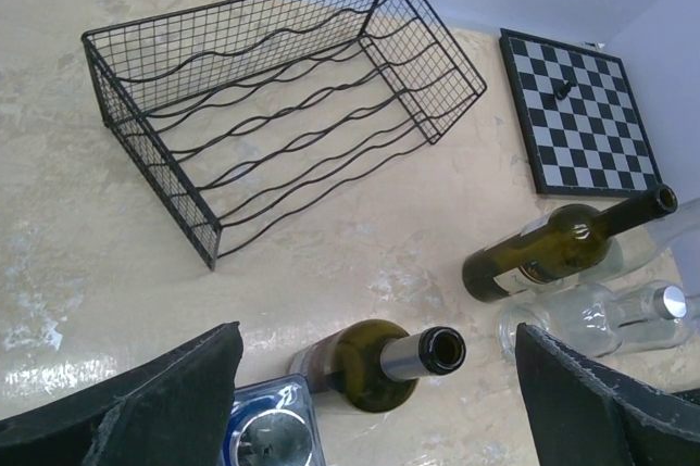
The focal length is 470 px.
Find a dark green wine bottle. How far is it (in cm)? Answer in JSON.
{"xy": [560, 244], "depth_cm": 49.1}
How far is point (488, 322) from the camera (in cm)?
64.9
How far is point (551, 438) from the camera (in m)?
0.115
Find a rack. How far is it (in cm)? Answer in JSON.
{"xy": [275, 89], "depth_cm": 60.9}
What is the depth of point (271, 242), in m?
0.549
